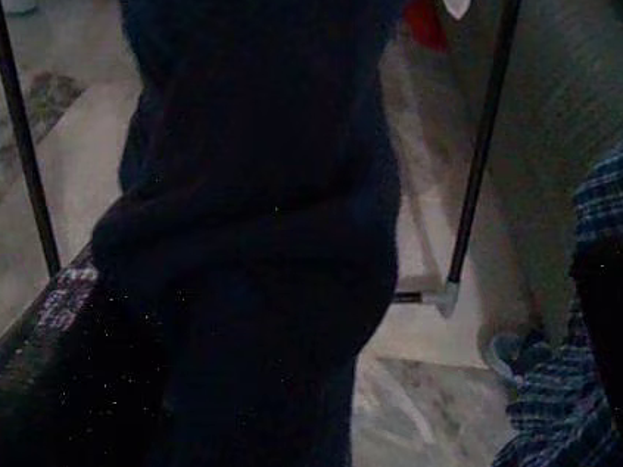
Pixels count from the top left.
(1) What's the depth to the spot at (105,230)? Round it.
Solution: 3 inches
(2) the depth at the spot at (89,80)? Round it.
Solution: 44 inches
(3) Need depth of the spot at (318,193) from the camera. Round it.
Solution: 3 inches
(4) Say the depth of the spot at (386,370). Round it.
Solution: 33 inches
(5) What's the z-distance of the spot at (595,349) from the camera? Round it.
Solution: 4 inches
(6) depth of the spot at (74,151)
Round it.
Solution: 40 inches
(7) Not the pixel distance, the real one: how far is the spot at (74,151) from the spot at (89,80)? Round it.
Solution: 7 inches
